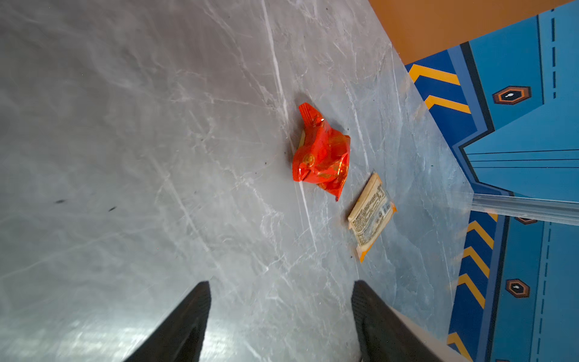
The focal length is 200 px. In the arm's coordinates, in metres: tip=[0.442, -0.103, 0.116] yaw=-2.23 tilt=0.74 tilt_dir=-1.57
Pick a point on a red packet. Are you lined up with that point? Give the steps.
Red packet: at (320, 165)
Where the gripper would land if it went straight down: (212, 236)
Error right in the image: about 0.097 m
Error up in the image: about 0.058 m
Image right, in the arm's axes = (cos(yaw), sin(yaw)) = (cos(-2.23), sin(-2.23)) = (-0.612, -0.790)
Image up, in the arm's axes = (-sin(yaw), cos(yaw)) = (0.790, -0.612)
Move = error right * image right + error up * image up = 0.097 * (-0.612, -0.790) + 0.058 * (0.790, -0.612) = (-0.014, -0.112) m
Goal = tip + move = (0.442, -0.103) + (-0.014, -0.112) = (0.428, -0.215) m
Distance to move = sqrt((-0.014)^2 + (-0.112)^2) = 0.113 m
Lined up (within 0.02 m)? 0.113 >= 0.02, so no
